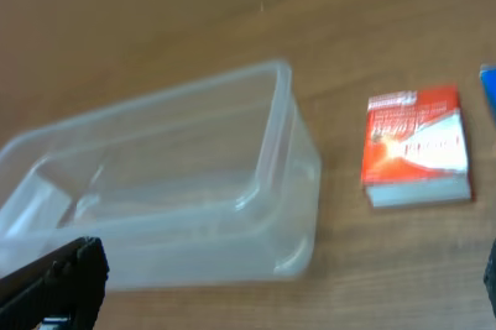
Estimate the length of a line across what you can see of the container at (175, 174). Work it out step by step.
Real size ≈ 16.0 cm
Edge pixels: (94, 111), (143, 285)
Size in the image = √((143 − 94)² + (285 − 111)²) = 181 px
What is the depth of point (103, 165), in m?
0.411
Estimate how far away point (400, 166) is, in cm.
27.3
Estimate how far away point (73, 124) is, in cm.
37.7
